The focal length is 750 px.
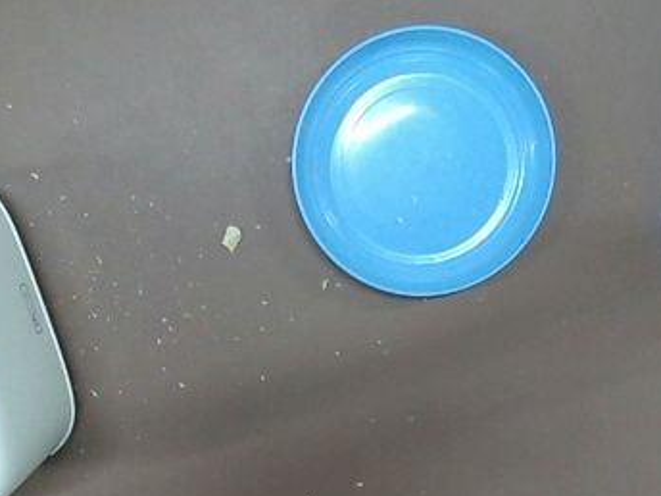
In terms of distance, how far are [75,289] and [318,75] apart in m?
0.250

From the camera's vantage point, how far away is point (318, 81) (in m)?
0.573

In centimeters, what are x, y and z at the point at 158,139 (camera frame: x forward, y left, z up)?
(57.3, 13.2, 8.2)

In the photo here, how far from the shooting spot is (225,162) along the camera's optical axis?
0.578m

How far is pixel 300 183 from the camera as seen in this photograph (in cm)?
56.6

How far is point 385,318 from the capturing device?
0.594m

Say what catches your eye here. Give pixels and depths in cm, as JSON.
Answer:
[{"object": "blue plate", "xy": [425, 160], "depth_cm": 58.2}]

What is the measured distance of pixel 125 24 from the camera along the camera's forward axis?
56.7 cm

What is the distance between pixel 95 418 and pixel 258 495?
147 mm

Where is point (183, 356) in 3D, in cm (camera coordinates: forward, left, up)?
(58.3, 11.7, -8.7)

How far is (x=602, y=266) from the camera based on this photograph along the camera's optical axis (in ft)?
1.988

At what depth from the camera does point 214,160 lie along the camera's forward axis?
22.73 inches

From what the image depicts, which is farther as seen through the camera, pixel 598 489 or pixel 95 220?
pixel 598 489

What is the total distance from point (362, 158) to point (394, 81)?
6.2 cm

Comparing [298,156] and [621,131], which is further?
[621,131]

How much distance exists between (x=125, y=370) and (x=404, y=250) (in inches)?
9.42

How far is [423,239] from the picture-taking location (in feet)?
1.920

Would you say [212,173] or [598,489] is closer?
[212,173]
